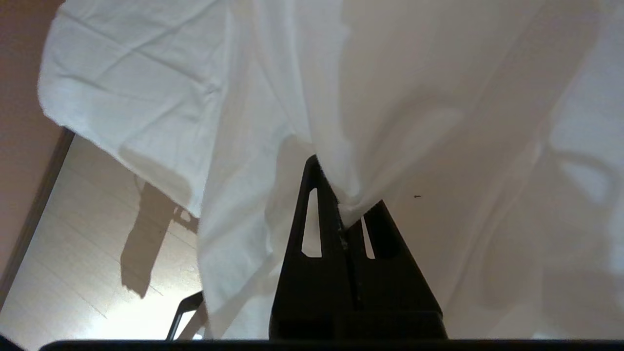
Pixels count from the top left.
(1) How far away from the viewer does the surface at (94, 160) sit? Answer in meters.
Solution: 1.291 m
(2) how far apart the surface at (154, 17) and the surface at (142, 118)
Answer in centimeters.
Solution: 12.2 cm
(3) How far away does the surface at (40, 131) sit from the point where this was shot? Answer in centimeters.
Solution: 123.4 cm
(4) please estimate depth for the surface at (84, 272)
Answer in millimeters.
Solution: 1270 mm
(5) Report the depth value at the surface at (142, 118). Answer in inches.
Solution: 14.7 in
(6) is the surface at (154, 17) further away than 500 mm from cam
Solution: Nope
